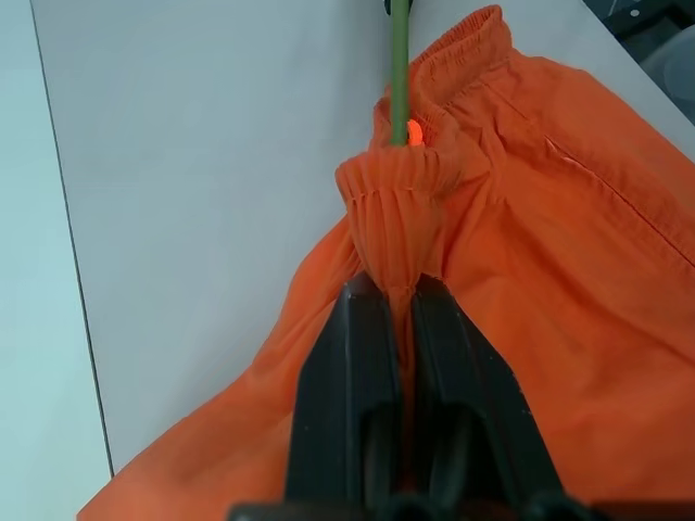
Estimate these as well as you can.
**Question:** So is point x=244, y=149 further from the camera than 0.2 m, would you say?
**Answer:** Yes

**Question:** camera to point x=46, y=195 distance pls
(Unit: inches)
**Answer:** About 12.3 in

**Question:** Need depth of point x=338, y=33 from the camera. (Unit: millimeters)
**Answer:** About 284 mm

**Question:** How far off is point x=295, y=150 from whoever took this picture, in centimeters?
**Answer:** About 26.6 cm

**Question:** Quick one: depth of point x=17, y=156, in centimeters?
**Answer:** About 33.2 cm

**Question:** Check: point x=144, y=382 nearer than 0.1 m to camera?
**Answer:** No

